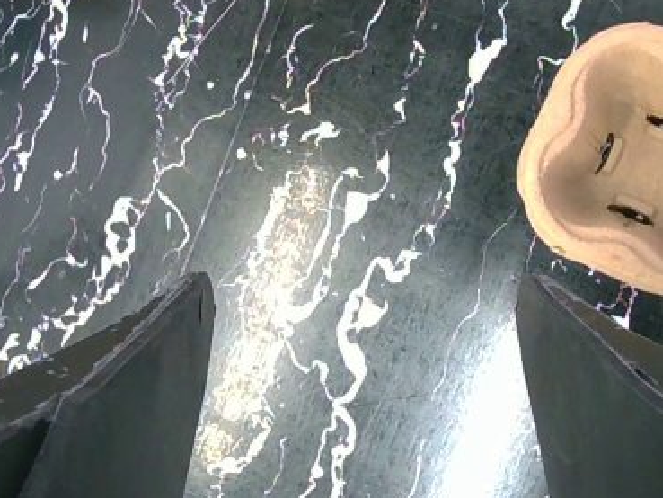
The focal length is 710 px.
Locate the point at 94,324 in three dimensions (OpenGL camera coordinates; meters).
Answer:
(-0.154, -0.048, -0.472)

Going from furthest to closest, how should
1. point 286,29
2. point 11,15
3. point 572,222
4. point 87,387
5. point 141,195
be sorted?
1. point 11,15
2. point 141,195
3. point 286,29
4. point 572,222
5. point 87,387

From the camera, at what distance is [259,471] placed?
0.435 meters

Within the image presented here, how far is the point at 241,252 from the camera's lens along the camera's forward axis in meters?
0.435

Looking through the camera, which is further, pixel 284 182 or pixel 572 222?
pixel 284 182

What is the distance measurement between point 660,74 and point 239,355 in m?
0.282

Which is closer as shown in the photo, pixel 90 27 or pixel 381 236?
pixel 381 236

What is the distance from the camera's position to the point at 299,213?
16.59 inches

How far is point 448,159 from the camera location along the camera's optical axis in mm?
390

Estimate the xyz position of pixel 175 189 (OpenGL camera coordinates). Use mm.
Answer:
(-98, 38, -449)

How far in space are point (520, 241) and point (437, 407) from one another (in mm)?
103

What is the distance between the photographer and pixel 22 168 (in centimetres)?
49.0

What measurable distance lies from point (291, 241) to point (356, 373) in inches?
3.36

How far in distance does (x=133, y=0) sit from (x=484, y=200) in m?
0.263

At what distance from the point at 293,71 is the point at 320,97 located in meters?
0.025

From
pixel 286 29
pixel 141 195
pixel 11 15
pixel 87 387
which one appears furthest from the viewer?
pixel 11 15

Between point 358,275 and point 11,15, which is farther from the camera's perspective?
point 11,15

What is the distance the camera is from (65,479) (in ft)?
0.266

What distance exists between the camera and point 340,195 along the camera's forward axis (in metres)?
0.412

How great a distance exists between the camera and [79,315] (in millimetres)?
476

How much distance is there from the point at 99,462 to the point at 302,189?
1.102 ft

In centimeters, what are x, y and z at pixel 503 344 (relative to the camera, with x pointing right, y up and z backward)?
(9.4, -5.1, -38.3)

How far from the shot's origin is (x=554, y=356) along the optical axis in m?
0.120
